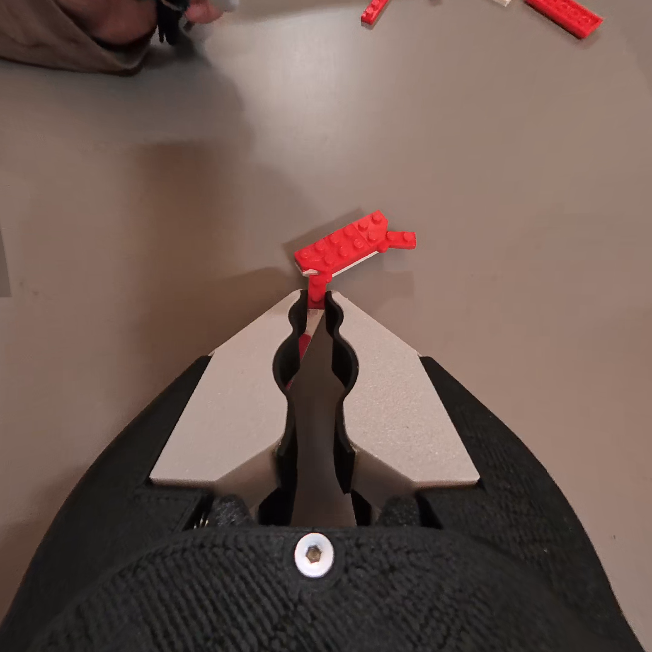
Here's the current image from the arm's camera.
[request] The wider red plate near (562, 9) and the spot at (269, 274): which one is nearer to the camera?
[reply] The spot at (269, 274)
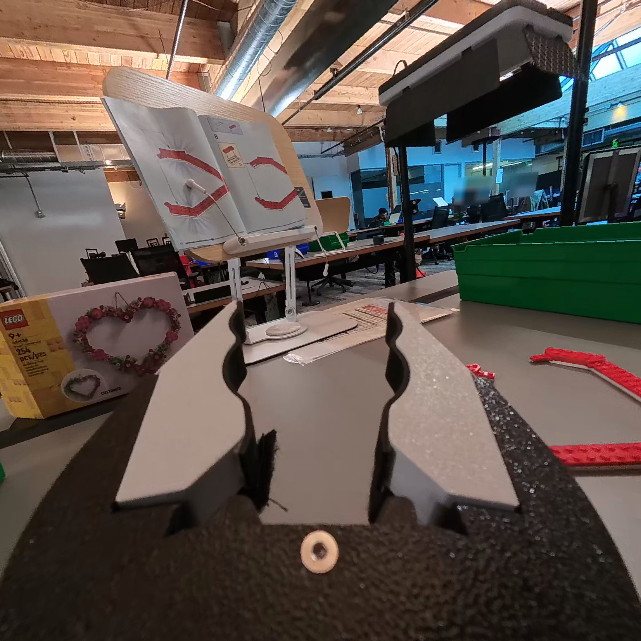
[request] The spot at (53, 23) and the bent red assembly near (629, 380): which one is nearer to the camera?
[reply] The bent red assembly near (629, 380)
